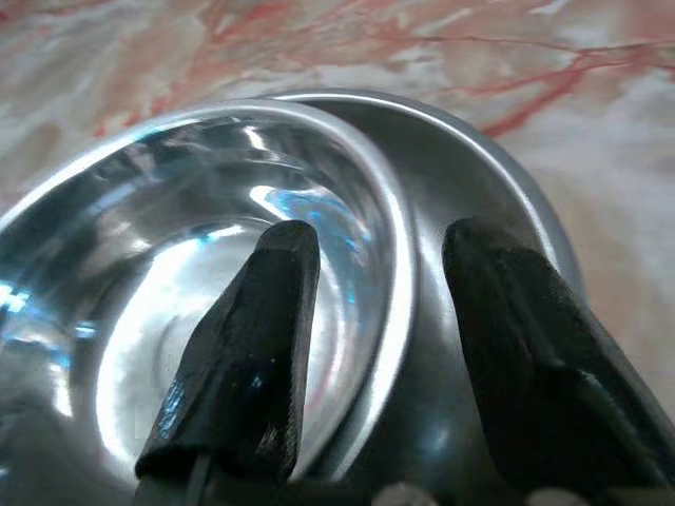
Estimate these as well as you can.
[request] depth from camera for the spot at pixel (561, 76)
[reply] 8.0 in.
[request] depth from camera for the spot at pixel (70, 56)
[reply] 14.9 in.
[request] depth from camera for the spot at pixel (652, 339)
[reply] 4.9 in.
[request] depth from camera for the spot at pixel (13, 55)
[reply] 16.5 in.
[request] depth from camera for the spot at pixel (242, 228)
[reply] 6.9 in.
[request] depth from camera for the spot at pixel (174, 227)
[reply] 6.9 in.
